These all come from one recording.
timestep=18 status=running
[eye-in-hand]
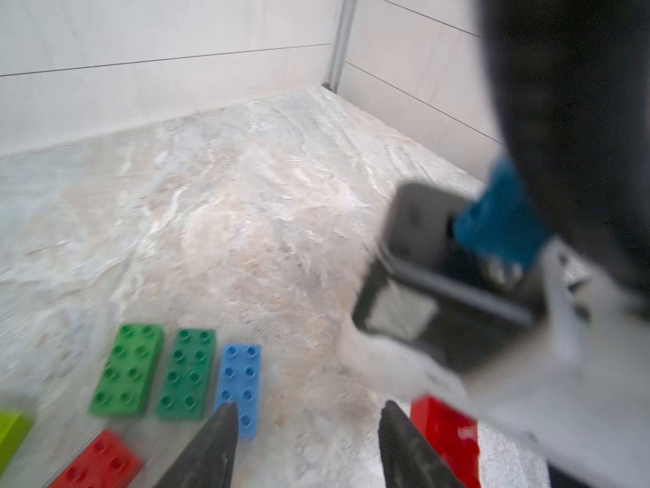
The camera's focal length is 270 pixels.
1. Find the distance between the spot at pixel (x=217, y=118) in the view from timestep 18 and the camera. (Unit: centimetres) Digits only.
48.0
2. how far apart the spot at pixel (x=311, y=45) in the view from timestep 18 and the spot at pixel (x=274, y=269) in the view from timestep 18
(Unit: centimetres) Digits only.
52.4
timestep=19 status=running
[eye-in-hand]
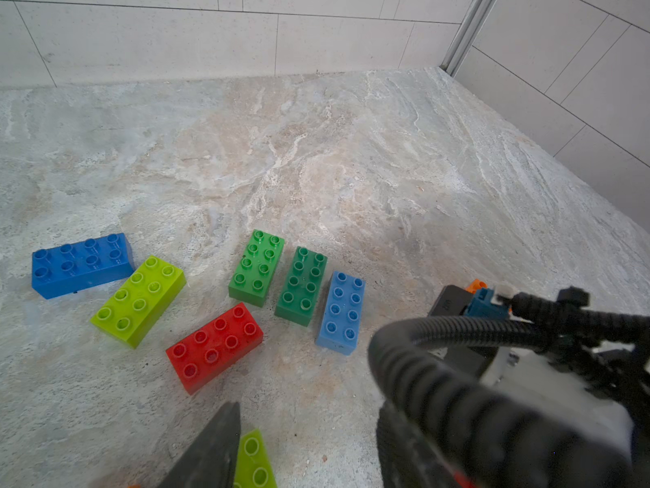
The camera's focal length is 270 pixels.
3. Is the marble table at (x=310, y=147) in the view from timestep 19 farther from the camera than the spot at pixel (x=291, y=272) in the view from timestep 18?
yes
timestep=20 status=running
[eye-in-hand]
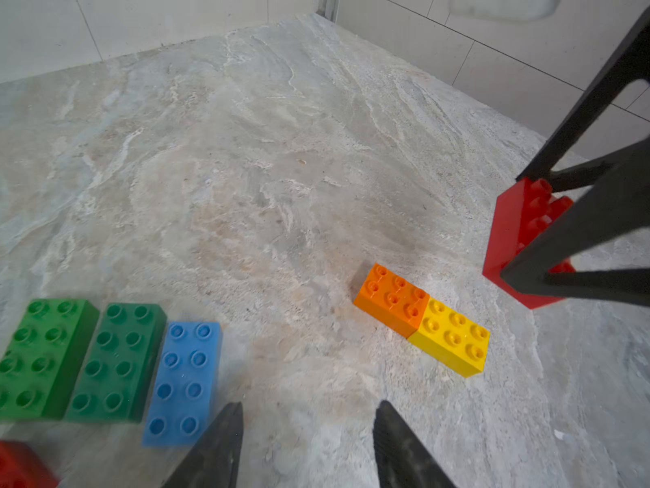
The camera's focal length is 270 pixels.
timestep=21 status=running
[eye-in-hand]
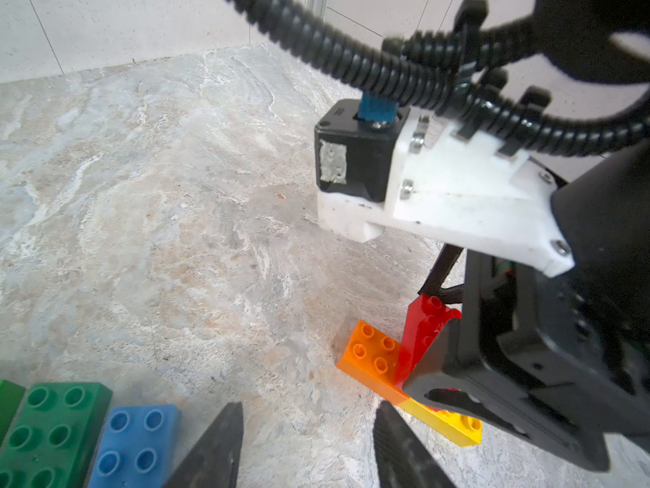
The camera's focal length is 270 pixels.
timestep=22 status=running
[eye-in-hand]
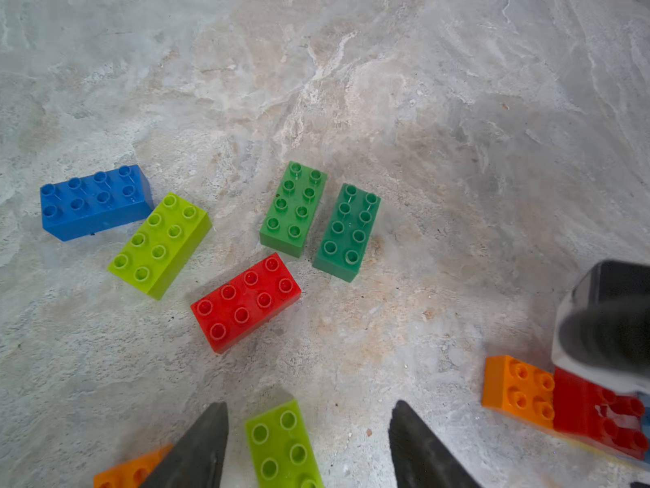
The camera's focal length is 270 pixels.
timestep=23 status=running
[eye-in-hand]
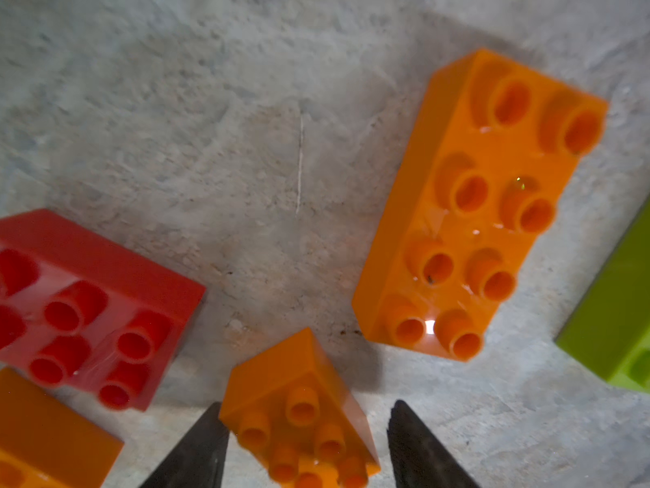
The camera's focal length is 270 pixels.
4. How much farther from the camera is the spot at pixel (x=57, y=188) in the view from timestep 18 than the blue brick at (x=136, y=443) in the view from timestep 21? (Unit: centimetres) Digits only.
17.4
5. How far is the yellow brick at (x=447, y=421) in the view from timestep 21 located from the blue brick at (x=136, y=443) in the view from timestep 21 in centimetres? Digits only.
17.5
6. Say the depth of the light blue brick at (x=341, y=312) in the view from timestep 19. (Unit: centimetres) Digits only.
23.0
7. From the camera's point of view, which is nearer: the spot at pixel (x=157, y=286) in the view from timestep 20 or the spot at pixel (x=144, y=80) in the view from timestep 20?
spot at pixel (x=157, y=286) in the view from timestep 20
